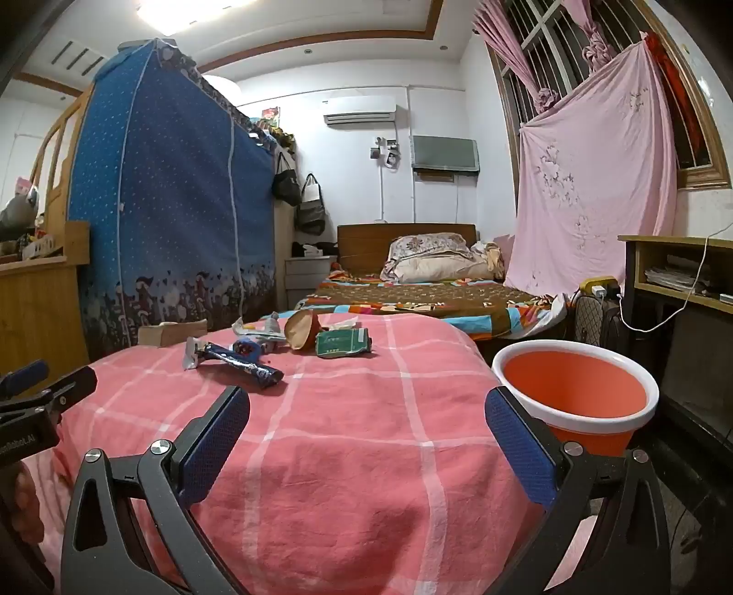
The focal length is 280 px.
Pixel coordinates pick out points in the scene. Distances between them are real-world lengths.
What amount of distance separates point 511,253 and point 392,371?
2.193 metres

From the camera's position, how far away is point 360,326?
436 millimetres

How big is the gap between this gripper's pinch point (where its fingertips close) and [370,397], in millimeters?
107

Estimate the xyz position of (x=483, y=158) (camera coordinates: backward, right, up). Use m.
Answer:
(-2.406, 1.218, 1.504)

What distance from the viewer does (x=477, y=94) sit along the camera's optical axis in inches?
84.69

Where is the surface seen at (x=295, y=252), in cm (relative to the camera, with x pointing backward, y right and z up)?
(-265.0, -66.1, 51.1)

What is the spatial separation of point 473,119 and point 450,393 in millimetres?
3250

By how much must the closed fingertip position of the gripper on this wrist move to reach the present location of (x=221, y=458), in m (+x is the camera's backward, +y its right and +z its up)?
(0.054, -0.049, -0.015)

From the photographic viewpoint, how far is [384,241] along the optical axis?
273.9 cm

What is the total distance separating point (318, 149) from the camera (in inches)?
106.44

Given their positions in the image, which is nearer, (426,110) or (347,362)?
(347,362)

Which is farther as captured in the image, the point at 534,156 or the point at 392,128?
the point at 392,128

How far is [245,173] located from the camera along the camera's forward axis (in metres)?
1.505

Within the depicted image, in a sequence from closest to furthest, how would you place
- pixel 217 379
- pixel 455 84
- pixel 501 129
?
pixel 217 379 < pixel 501 129 < pixel 455 84

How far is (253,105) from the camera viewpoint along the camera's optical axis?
2.619 metres

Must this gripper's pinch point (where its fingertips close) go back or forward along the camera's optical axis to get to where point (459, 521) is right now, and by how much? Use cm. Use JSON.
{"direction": "back", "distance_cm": 2.9}

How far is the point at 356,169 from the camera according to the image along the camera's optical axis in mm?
2728

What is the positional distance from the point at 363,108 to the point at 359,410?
3120mm

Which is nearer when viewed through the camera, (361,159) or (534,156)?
(534,156)

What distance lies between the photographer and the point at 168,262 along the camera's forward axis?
0.886 m

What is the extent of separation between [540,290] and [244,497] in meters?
1.850

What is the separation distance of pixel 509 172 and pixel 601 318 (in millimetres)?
1709

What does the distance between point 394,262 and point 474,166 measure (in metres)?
1.430

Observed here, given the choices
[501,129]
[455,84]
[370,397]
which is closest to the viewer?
[370,397]

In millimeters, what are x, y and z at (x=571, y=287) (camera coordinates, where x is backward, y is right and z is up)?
(-1227, 1129, 100)

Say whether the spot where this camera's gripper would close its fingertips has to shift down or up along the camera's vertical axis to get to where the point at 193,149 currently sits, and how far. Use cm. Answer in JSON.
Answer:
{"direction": "up", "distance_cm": 73.8}

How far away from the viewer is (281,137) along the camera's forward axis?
237.0cm
